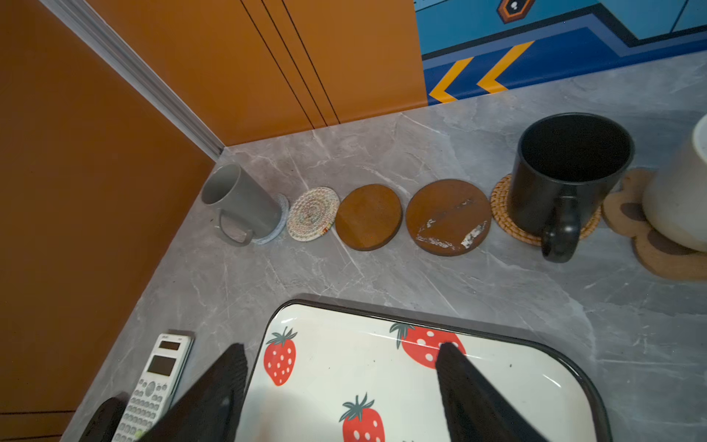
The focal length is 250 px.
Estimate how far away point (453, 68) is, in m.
0.440
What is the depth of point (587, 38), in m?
0.366
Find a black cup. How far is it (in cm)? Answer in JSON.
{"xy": [575, 149], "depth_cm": 25.5}
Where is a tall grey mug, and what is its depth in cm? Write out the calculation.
Position in the image: (232, 192)
Edges: (215, 229), (259, 185)
Size in pixels = √((259 − 215)² + (229 − 185)²) = 62 px
Physical size ≈ 9.5 cm
Depth = focal length × physical size / size in pixels = 250 × 9.5 / 62 = 38.3 cm
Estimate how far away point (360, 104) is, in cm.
54.2
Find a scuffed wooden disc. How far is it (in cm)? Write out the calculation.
Position in the image: (447, 215)
Edges: (446, 179), (451, 256)
Size in pixels = √((451 − 446)² + (256 − 179)²) = 77 px
Physical size ≈ 11.0 cm
Depth = focal length × physical size / size in pixels = 250 × 11.0 / 77 = 35.7 cm
